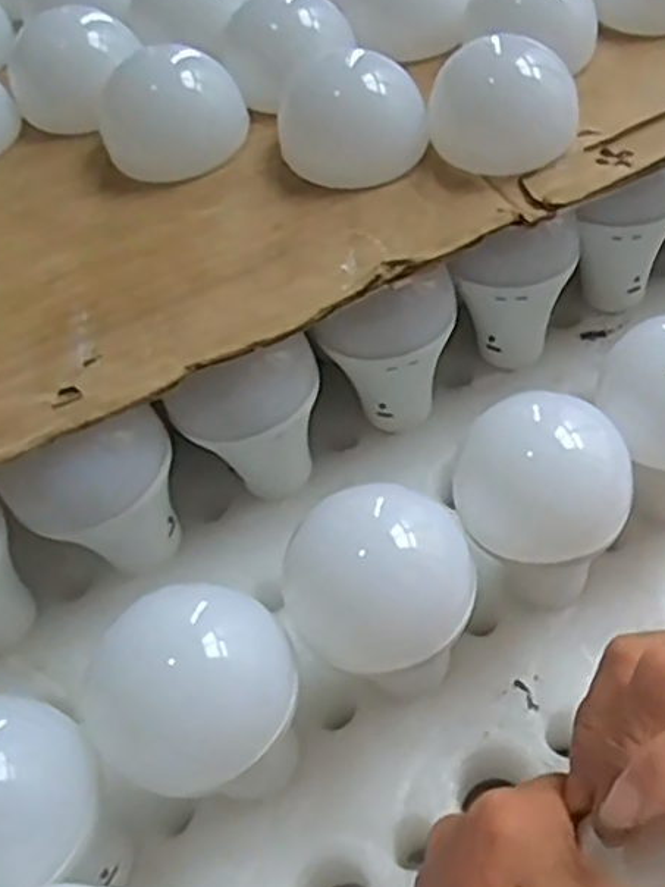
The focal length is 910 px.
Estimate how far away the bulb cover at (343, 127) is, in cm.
40.2
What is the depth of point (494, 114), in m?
0.384
